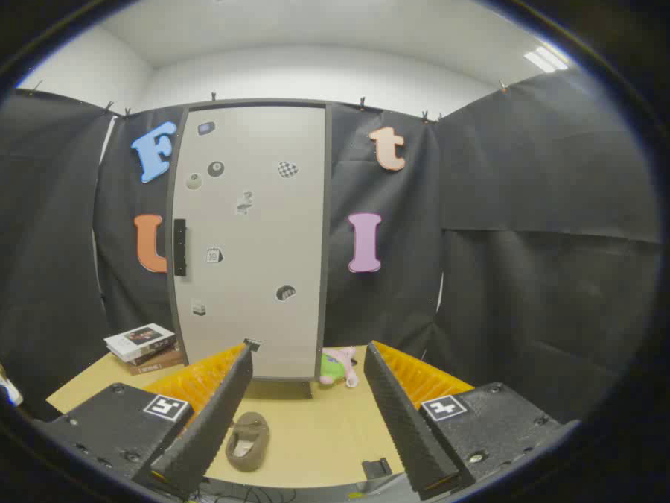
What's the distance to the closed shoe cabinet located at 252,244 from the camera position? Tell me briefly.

From the lens, the closed shoe cabinet located at 252,244 is about 530 mm away.

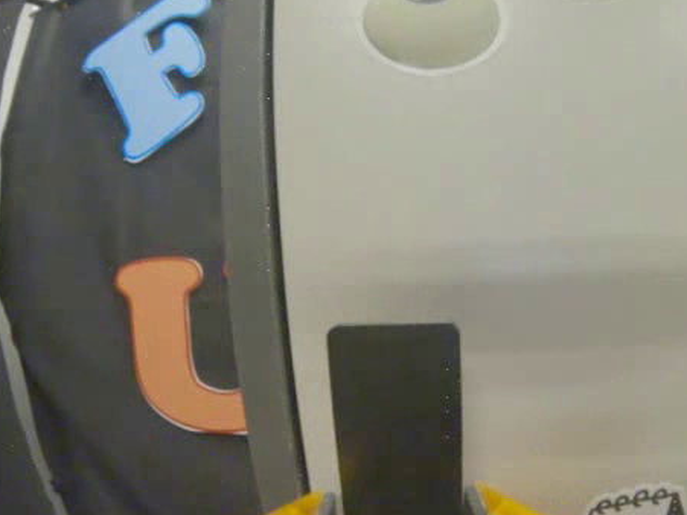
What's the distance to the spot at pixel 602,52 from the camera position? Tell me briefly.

From the lens, the spot at pixel 602,52 is about 152 mm away.

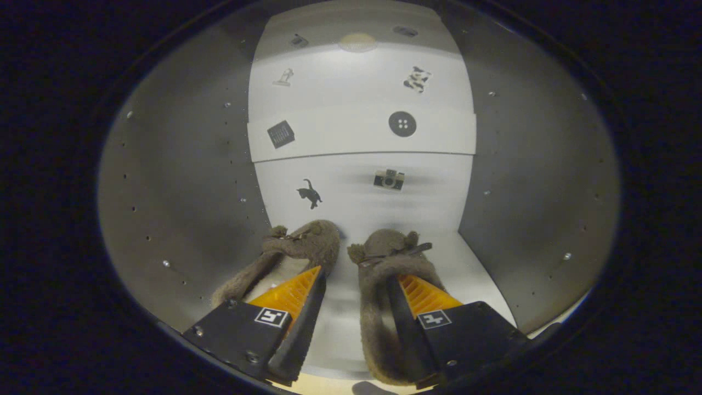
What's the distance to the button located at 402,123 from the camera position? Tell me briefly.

From the lens, the button located at 402,123 is about 212 mm away.

